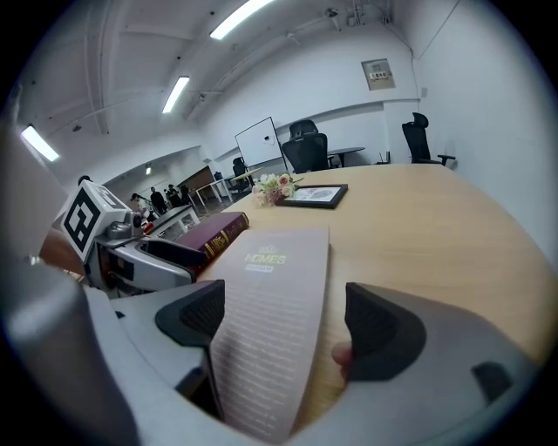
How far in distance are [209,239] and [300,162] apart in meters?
1.393

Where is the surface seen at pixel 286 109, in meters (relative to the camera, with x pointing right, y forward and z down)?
(0.052, 2.191, -2.247)

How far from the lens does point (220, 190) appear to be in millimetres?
4757

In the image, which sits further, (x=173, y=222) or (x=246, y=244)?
(x=173, y=222)

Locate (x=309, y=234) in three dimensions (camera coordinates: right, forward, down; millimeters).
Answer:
(39, 199, 22)

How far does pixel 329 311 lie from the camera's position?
0.410 ft

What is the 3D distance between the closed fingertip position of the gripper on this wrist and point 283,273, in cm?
4.2

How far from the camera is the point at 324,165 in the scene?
4.443ft

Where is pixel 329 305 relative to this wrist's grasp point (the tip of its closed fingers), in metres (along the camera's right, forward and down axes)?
(0.059, 0.025, 0.044)

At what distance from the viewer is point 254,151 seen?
2.951m

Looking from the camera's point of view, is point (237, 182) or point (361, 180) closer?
point (361, 180)

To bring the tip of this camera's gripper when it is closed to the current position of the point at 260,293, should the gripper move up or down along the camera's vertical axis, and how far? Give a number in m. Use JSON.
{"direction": "down", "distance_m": 0.026}

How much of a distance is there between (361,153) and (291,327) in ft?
9.216

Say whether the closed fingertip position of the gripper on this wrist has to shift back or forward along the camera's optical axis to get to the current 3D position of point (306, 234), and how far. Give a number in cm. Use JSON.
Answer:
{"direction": "forward", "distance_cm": 9.4}

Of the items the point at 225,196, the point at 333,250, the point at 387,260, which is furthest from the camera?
the point at 225,196

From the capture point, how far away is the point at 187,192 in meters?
5.453

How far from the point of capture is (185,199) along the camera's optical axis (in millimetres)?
5393

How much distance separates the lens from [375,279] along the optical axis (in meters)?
0.139

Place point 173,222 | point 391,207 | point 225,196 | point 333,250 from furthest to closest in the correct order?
point 225,196 > point 173,222 > point 391,207 > point 333,250

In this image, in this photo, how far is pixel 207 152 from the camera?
3885 mm

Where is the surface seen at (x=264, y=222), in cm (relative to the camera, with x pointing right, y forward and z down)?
(-5.3, 35.8, 0.6)

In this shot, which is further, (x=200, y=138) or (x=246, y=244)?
(x=200, y=138)

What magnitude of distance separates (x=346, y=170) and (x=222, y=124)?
400.7 centimetres

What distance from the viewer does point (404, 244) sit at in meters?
0.162

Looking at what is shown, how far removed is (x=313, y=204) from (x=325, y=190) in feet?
0.353

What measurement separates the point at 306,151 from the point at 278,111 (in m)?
1.863

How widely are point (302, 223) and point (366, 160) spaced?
2.618m
